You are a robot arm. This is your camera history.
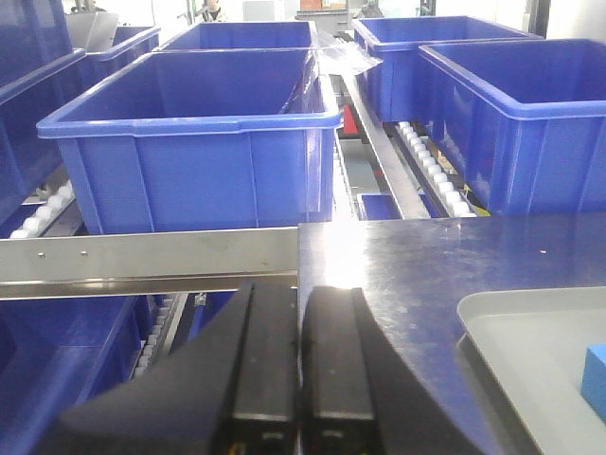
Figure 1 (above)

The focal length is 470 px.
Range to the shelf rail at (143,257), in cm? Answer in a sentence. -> I'd say 61 centimetres.
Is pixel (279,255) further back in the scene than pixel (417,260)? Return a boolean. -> true
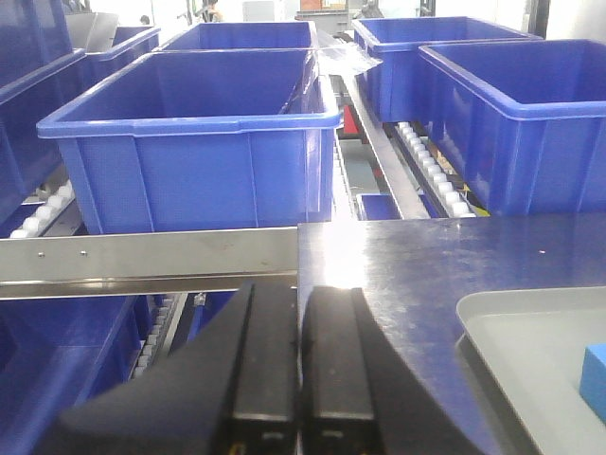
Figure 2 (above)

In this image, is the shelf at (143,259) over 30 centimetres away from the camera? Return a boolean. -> true
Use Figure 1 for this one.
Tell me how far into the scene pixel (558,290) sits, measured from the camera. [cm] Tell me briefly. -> 38 centimetres, roughly.
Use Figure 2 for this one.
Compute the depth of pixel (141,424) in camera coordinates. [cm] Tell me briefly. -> Close to 6 centimetres.
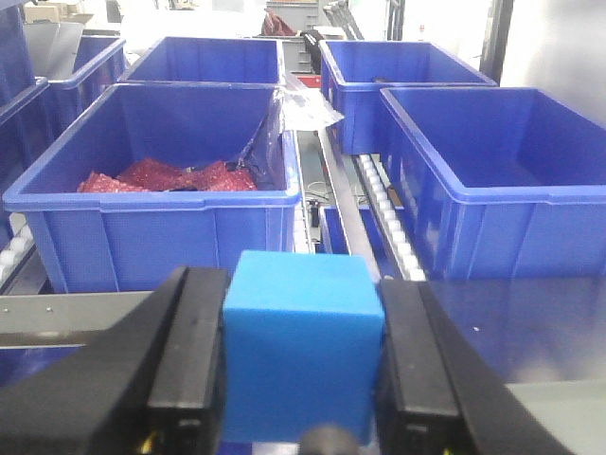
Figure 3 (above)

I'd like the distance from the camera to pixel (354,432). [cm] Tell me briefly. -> 11 centimetres.
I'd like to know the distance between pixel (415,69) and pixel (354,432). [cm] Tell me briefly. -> Around 140 centimetres.
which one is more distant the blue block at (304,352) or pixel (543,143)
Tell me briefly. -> Pixel (543,143), by depth.
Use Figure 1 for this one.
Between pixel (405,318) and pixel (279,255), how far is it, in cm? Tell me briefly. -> approx 25 centimetres
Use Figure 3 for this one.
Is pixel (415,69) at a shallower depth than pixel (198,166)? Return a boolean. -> false
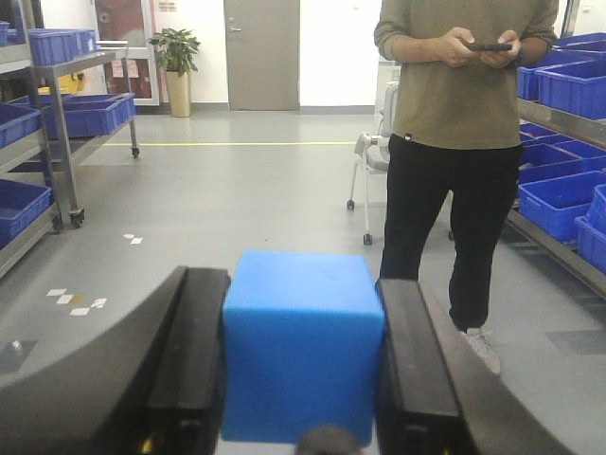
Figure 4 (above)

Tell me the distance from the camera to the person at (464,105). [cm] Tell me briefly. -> Somewhere near 132 centimetres.
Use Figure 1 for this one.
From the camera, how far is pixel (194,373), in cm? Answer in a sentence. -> The depth is 8 centimetres.
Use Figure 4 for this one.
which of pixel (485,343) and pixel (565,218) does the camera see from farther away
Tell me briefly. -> Probably pixel (565,218).
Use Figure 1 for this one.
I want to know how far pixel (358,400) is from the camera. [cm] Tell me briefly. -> Close to 8 centimetres.
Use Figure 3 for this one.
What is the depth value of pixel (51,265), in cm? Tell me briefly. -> Approximately 61 centimetres.
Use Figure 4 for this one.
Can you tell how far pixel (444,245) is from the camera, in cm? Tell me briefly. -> Roughly 238 centimetres.
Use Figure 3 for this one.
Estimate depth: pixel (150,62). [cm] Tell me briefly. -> Maybe 115 centimetres.
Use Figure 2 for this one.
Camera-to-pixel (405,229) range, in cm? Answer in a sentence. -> Pixel (405,229) sits about 55 centimetres away.
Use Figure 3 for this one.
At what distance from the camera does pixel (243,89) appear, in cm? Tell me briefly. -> Approximately 95 centimetres.
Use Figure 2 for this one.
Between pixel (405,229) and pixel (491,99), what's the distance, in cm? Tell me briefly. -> ~20 centimetres
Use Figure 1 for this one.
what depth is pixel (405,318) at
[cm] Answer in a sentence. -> The camera is 39 centimetres from pixel (405,318).
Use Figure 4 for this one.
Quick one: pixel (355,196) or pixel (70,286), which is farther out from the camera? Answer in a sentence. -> Pixel (355,196) is further away.
